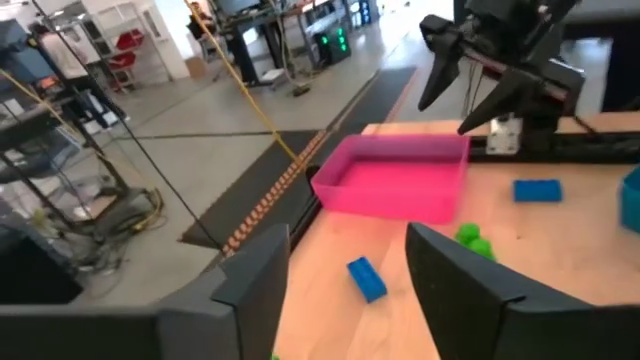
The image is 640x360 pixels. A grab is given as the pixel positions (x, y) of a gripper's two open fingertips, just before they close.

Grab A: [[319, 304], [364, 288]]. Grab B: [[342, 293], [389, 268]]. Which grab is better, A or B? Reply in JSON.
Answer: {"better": "B", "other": "finger_hits_object"}

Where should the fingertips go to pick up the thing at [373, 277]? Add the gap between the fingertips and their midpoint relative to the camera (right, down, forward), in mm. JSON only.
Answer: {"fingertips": [[350, 289], [383, 272]], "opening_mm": 53, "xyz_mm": [63, 139, 460]}

